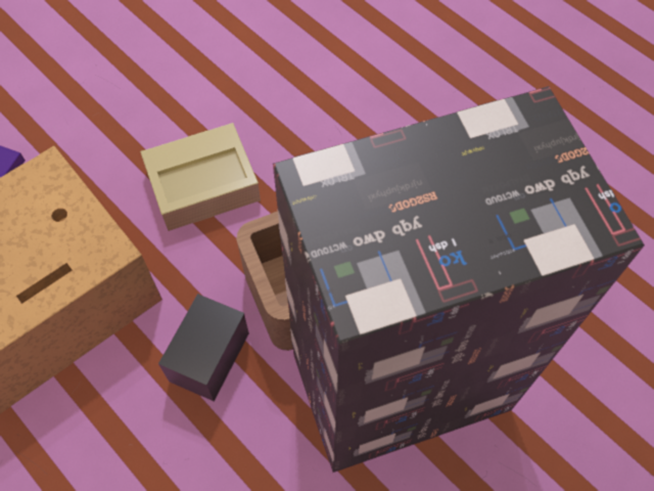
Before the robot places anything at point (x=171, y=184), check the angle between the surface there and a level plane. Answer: Roughly 0 degrees.
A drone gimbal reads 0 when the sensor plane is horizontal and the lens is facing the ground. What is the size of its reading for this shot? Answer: Roughly 28 degrees.
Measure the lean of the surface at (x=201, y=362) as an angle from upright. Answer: Roughly 90 degrees.
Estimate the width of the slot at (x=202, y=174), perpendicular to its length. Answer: Roughly 2.7 cm.
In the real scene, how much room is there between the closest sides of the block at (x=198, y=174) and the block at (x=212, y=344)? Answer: Roughly 6.9 cm.
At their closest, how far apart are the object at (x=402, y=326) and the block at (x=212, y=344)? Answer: Roughly 3.3 cm.
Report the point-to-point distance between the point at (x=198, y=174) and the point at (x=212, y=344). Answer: Roughly 13.2 cm.
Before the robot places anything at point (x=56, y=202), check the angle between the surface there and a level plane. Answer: Roughly 0 degrees.
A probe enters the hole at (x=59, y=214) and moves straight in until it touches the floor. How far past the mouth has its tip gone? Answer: Roughly 1.2 cm.
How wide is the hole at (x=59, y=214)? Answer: Roughly 1.0 cm.
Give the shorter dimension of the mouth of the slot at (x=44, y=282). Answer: Roughly 0.7 cm.
